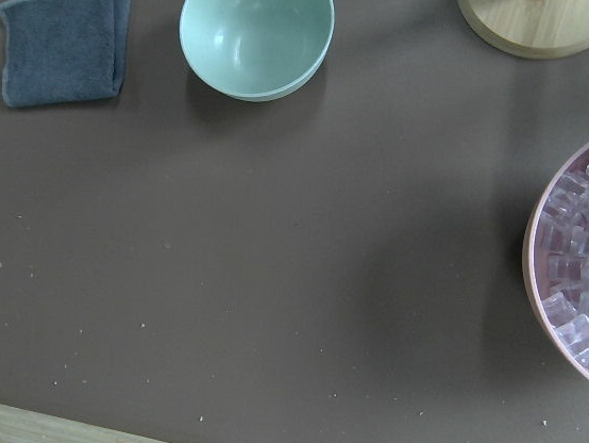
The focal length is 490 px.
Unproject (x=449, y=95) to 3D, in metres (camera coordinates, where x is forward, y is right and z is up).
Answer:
(0.445, 0.139, 0.114)

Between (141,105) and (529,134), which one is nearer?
(529,134)

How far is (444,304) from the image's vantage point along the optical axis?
424mm

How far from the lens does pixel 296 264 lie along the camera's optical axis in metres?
0.445

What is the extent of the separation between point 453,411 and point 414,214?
16.8cm

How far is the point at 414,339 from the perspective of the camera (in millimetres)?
425

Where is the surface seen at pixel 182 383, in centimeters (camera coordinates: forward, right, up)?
(44.6, -10.2, -14.7)

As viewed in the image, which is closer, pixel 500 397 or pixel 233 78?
pixel 500 397

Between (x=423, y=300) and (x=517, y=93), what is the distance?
0.660 feet

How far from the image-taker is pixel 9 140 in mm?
499

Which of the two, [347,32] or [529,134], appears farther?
[347,32]

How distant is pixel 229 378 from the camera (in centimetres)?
44.1

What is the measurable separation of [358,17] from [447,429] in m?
0.375

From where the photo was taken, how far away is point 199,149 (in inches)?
18.51

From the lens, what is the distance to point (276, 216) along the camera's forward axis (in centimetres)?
45.3

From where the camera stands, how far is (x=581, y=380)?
40.3 cm

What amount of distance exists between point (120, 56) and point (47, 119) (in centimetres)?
9.9

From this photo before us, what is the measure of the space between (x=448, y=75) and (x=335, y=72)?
0.102 m

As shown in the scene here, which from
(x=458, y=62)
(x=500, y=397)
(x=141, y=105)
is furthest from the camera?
(x=141, y=105)

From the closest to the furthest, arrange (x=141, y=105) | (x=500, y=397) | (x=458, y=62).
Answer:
1. (x=500, y=397)
2. (x=458, y=62)
3. (x=141, y=105)

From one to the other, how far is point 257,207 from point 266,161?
0.144 feet

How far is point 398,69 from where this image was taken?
1.489ft

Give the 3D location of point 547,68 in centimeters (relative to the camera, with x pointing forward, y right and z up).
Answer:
(43.6, 22.3, 13.5)
